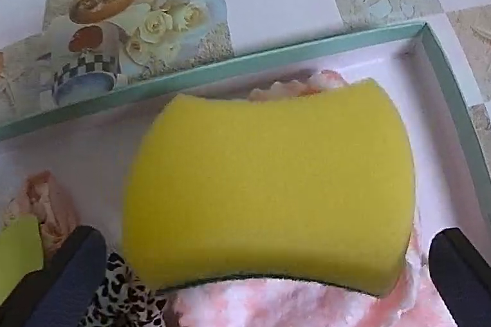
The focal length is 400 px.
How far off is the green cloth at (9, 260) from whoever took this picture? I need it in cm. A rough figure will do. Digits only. 16
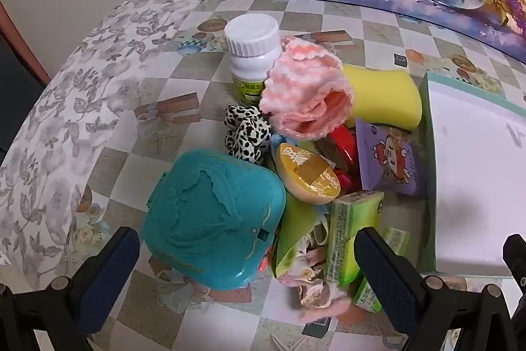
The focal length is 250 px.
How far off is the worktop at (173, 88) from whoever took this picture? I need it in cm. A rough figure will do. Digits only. 35
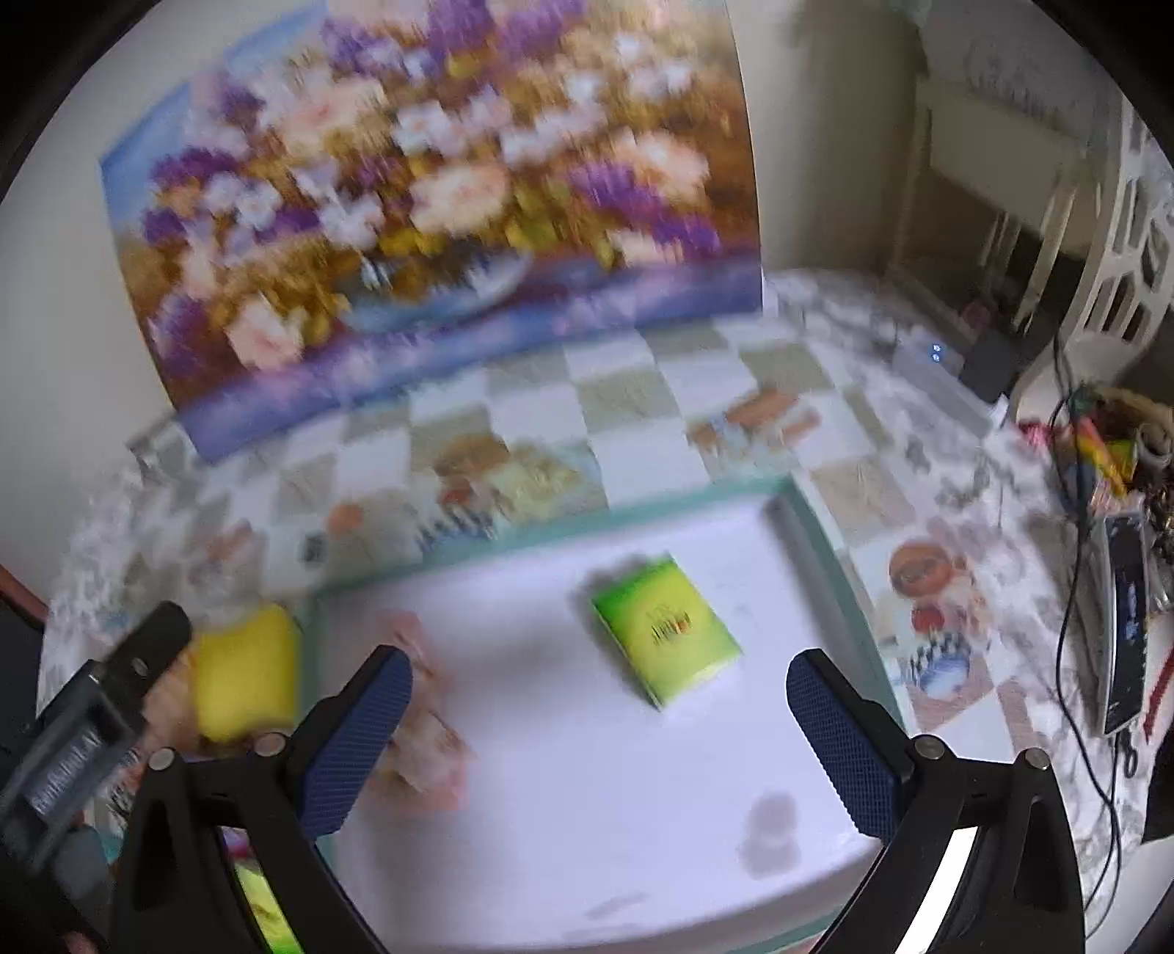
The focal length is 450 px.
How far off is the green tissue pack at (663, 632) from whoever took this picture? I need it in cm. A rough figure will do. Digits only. 20
